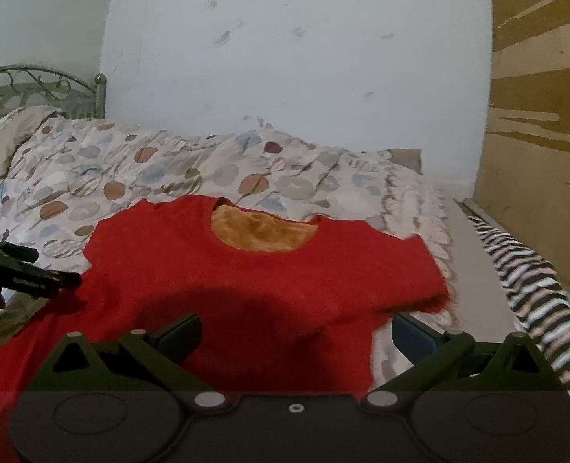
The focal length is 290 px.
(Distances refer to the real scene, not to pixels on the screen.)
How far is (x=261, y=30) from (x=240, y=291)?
146.9cm

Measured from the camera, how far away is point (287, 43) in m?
1.25

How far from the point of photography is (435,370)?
0.06m

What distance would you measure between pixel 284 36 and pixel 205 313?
1455mm

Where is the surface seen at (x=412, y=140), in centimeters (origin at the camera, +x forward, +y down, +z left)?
(127.2, -44.3, -60.9)

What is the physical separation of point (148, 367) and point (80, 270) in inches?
13.20

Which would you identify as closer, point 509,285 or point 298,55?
point 509,285

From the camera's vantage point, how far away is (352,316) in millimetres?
251

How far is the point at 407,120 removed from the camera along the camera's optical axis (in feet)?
4.09

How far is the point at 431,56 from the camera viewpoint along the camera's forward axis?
1.10m

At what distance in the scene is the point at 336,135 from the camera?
4.467ft

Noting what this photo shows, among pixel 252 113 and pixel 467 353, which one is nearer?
pixel 467 353

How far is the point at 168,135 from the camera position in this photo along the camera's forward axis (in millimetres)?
708

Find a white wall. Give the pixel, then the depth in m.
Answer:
(293, 91), 1.336 m

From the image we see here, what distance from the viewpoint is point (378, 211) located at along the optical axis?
505 millimetres

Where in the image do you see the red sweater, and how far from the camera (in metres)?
(262, 283), 0.298 metres

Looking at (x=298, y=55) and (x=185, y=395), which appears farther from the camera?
(x=298, y=55)

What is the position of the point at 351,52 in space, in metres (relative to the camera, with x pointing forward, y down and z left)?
(1.203, -0.867, -0.310)

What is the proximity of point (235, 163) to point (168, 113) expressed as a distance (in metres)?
1.22
